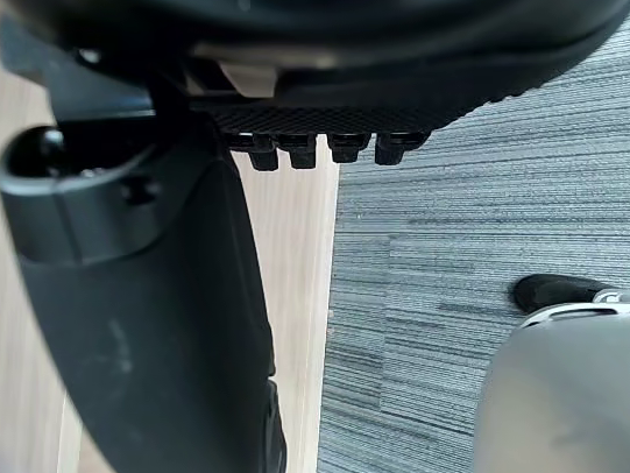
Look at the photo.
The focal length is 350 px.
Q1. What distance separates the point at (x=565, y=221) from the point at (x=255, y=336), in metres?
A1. 0.565 metres

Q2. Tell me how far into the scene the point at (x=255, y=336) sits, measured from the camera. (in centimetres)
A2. 6.8 centimetres

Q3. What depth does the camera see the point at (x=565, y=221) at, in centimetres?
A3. 49.1 centimetres

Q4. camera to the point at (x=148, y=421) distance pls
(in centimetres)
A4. 5.8 centimetres

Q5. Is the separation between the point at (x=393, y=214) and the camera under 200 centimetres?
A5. yes

